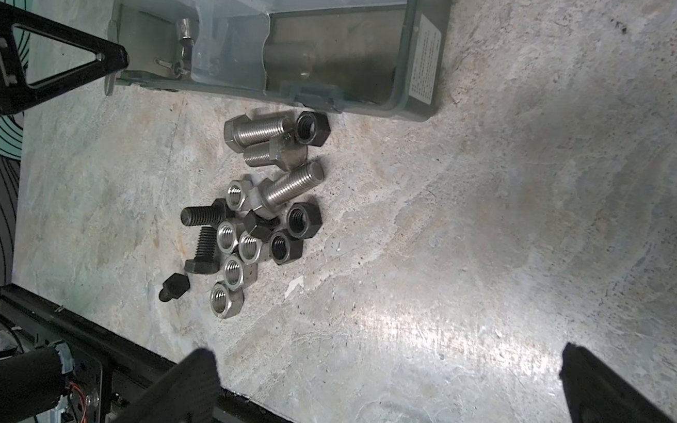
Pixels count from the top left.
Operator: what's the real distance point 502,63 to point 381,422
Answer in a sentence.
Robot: It comes to 196 millimetres.
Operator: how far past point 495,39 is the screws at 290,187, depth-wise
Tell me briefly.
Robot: Around 74 millimetres, I think.
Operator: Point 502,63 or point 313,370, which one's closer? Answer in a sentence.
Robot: Point 502,63 is in front.
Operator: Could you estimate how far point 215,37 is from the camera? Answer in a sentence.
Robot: That's 227 millimetres.
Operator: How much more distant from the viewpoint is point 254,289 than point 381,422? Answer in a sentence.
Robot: It's 68 millimetres deeper.
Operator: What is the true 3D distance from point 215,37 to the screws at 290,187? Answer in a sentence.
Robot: The distance is about 102 millimetres.
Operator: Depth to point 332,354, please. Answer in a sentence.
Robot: Point 332,354 sits about 234 millimetres away.
